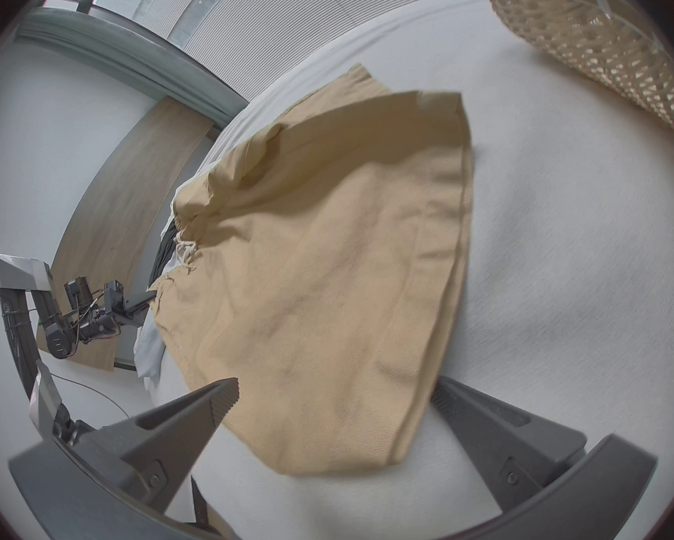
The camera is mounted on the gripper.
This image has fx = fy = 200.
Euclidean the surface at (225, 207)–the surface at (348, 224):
182 mm
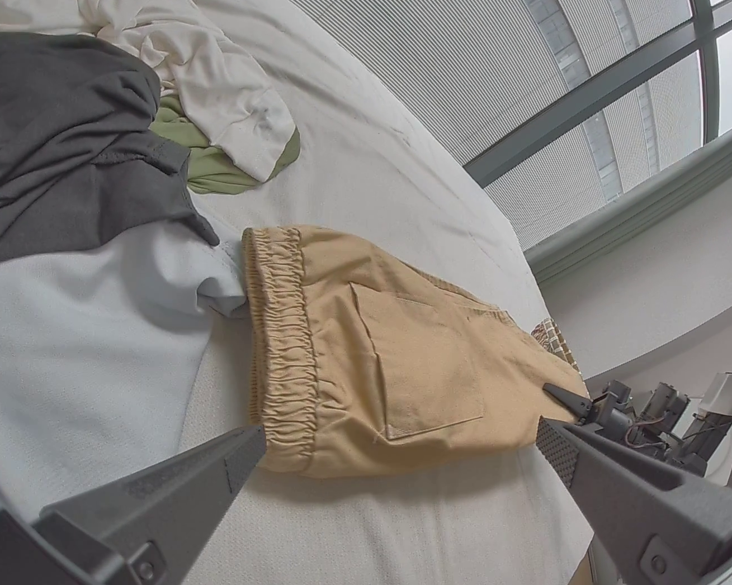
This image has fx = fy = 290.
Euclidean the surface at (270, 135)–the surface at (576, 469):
332 mm
